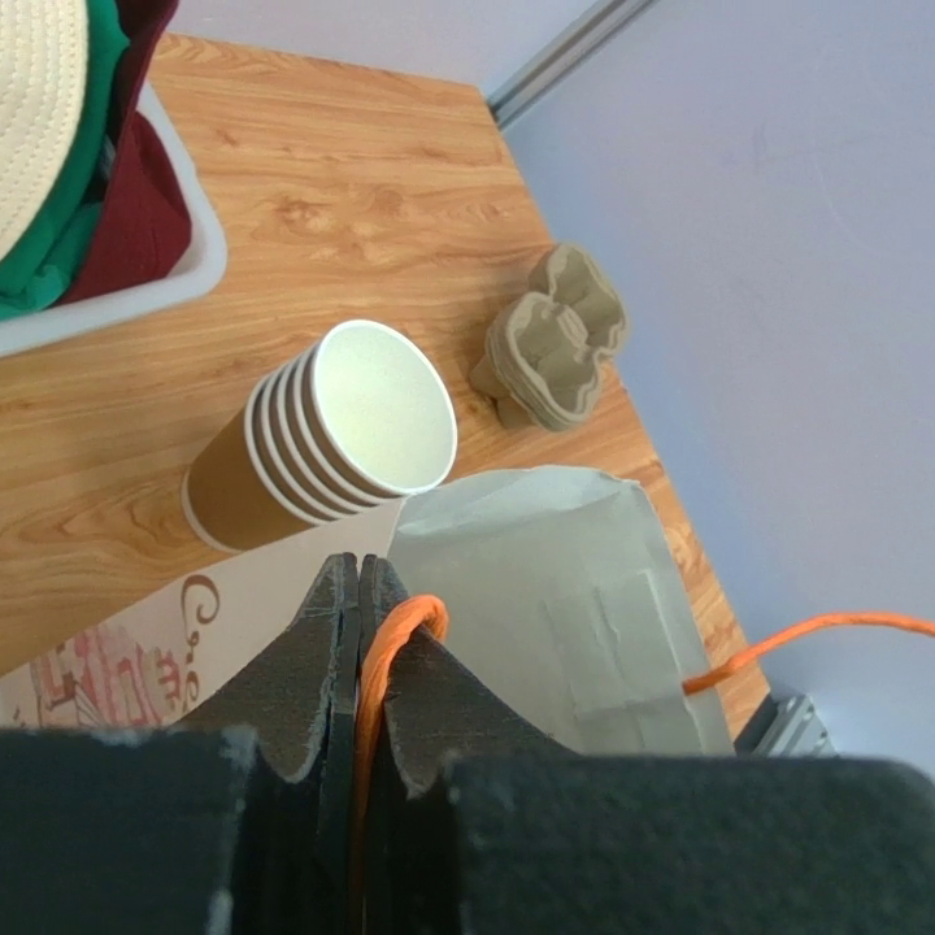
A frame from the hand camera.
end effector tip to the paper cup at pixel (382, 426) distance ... 25.1 centimetres
